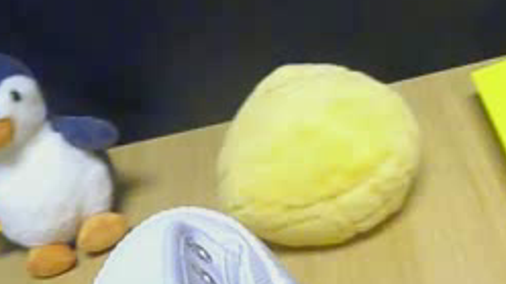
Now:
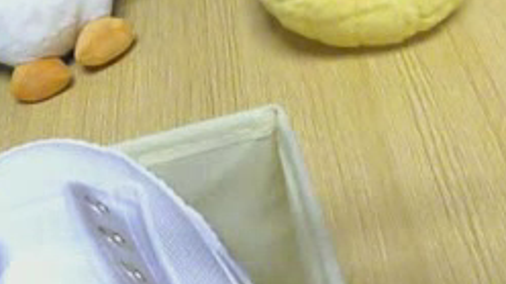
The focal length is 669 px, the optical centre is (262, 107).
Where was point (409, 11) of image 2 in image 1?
[339, 219]
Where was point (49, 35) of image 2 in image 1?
[55, 227]
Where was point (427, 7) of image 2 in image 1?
[357, 215]
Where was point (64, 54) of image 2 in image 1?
[68, 241]
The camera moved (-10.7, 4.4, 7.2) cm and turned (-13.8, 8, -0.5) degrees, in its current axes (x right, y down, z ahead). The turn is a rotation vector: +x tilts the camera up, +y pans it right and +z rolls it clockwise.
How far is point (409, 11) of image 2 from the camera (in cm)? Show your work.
In image 1: (339, 219)
Lens distortion: too large to triangulate
Depth by eye ≈ 42.4 cm
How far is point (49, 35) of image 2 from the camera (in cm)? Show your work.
In image 1: (55, 227)
Lens distortion: too large to triangulate
Depth by eye ≈ 48.5 cm
